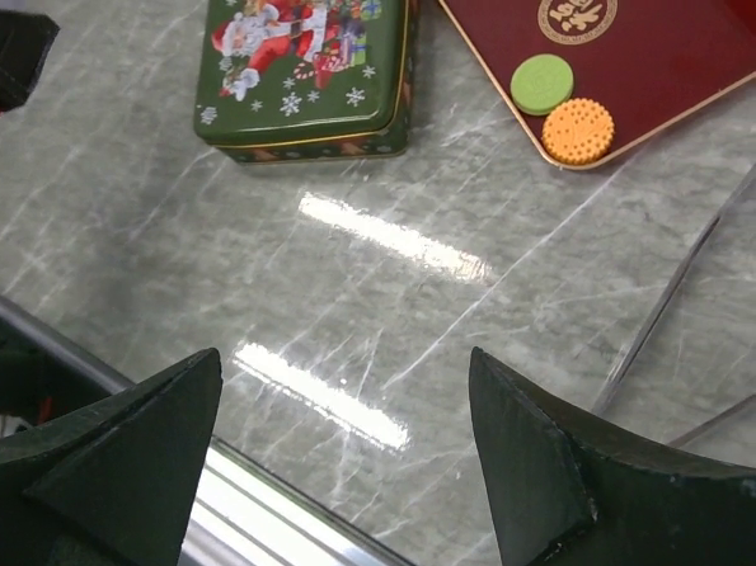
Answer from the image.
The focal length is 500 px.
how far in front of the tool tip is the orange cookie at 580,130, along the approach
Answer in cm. 24.2
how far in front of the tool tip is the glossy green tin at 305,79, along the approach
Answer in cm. 28.9
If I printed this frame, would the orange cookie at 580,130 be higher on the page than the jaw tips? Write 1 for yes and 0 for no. 1
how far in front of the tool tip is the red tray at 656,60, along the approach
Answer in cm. 28.2
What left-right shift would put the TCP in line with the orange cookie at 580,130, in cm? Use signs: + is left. -16.1
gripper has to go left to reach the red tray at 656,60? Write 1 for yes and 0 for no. 0
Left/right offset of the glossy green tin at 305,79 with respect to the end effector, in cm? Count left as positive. 3.7
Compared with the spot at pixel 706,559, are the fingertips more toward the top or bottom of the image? top
